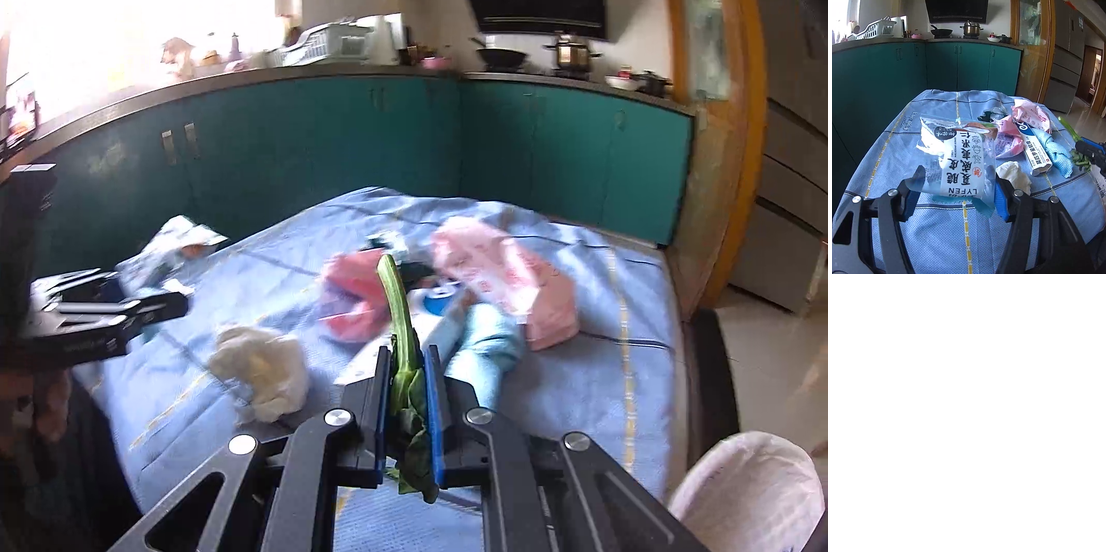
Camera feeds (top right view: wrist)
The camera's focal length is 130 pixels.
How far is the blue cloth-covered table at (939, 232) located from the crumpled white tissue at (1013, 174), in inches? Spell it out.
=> five inches
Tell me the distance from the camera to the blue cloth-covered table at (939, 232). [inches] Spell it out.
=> five inches
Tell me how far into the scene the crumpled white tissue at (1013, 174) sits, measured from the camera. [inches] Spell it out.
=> six inches
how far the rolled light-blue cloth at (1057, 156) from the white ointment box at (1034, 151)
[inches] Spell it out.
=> two inches
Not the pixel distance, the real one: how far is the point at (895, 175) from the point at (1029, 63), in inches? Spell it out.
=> sixty-six inches
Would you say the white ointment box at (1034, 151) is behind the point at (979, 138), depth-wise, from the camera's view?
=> yes
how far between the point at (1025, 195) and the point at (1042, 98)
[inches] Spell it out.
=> fifty-nine inches
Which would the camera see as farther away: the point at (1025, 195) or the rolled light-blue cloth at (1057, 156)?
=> the rolled light-blue cloth at (1057, 156)
